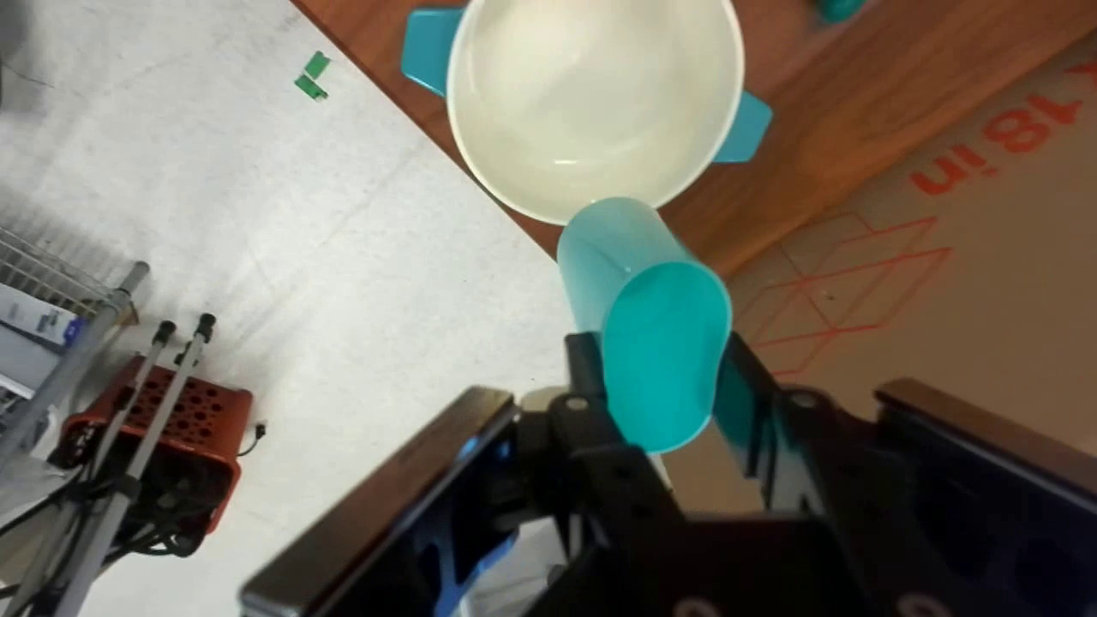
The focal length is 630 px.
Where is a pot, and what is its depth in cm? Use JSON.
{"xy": [590, 93], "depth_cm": 32.1}
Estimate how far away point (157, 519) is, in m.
1.243
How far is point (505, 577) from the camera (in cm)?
193.8
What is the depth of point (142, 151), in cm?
111.6
